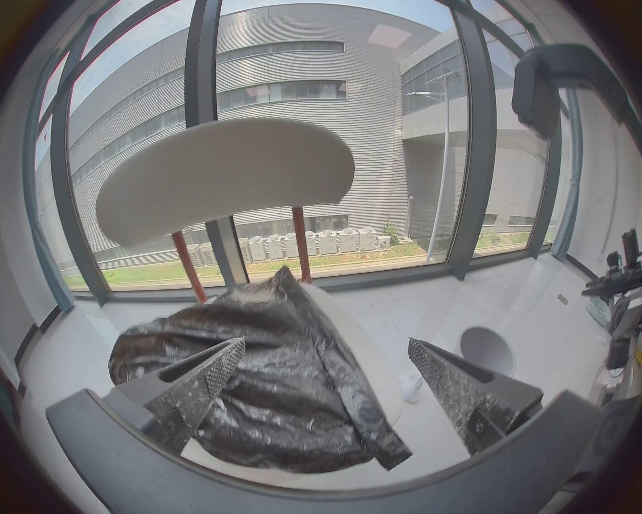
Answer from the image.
Depth of the spot at pixel (415, 401) from the viewer? 46.7 cm.
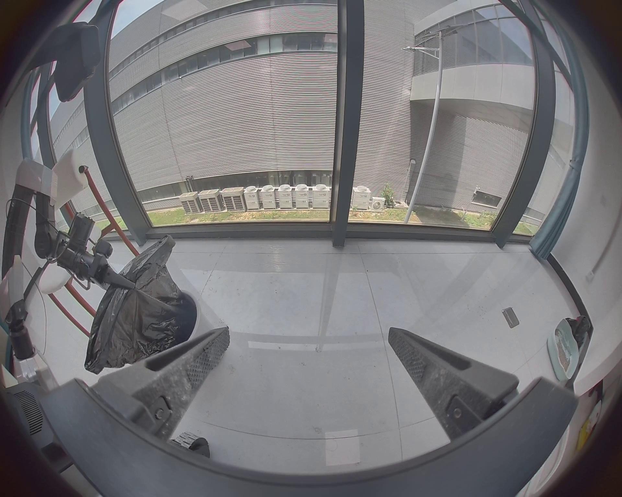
Depth of the spot at pixel (262, 218) from the viewer? 104.1 cm.
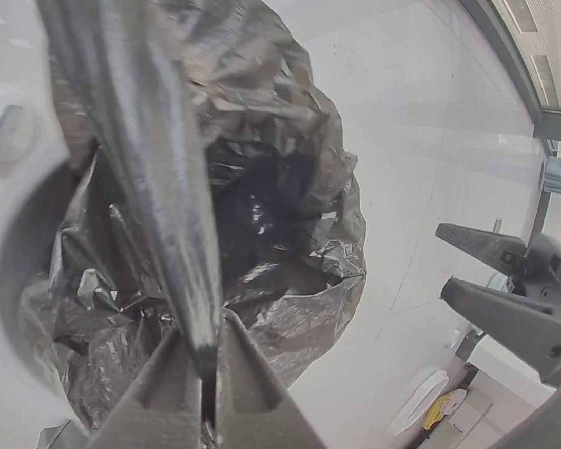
Depth of the spot at pixel (359, 43) from the viewer? 42.5 cm.
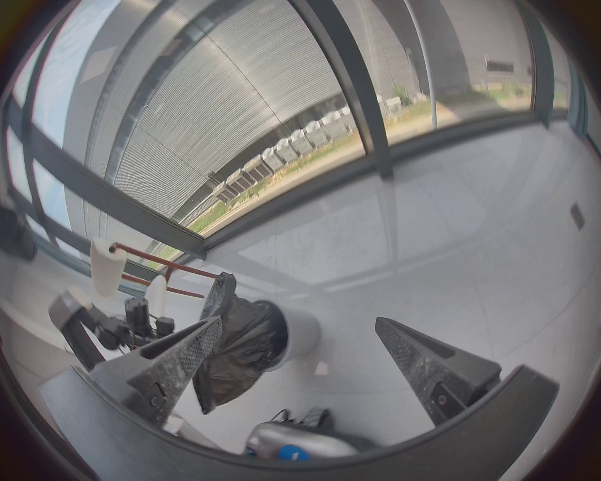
Depth of the spot at pixel (294, 366) from the viewer? 57.3 cm.
